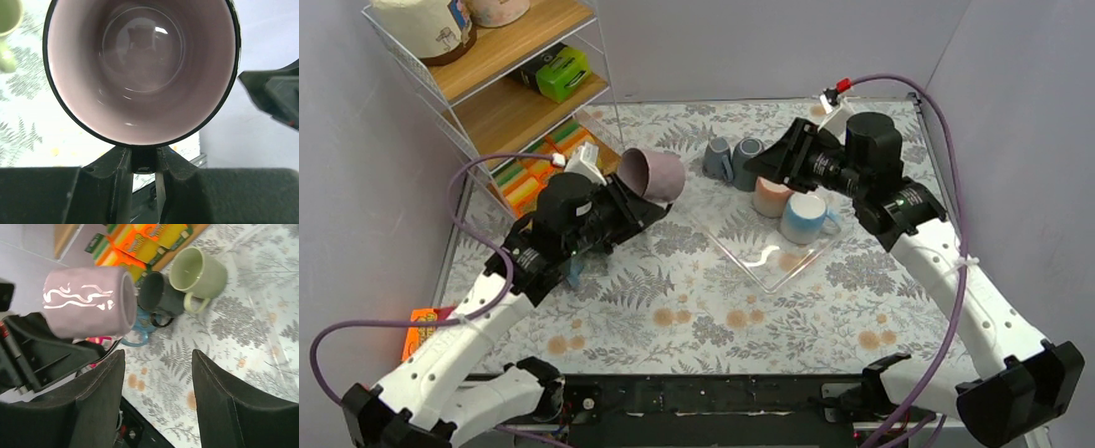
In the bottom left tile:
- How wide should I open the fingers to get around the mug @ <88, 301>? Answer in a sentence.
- It's about 10.4 centimetres across.
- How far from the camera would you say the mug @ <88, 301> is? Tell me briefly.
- About 24.9 centimetres from the camera.
